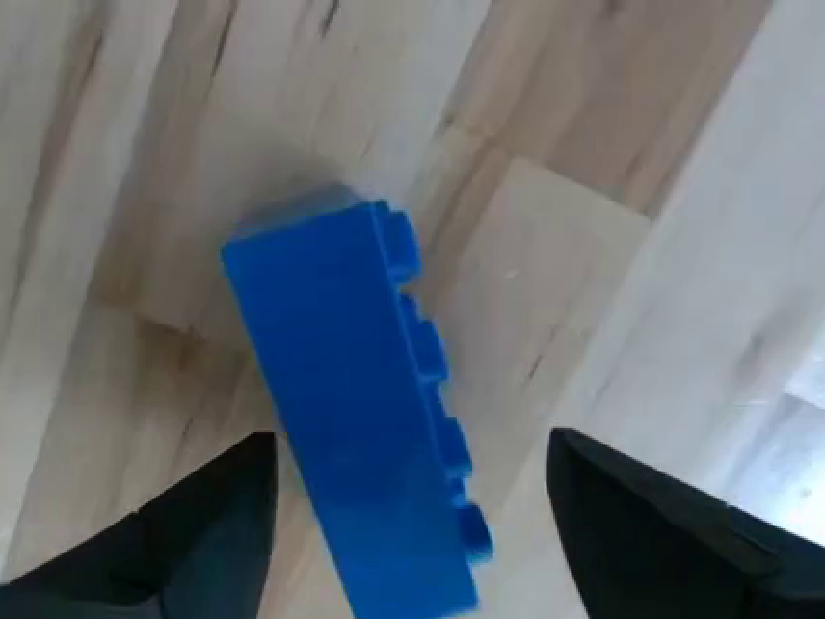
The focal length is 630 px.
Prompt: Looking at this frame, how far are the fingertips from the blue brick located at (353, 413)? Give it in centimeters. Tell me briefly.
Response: Roughly 2.3 cm.

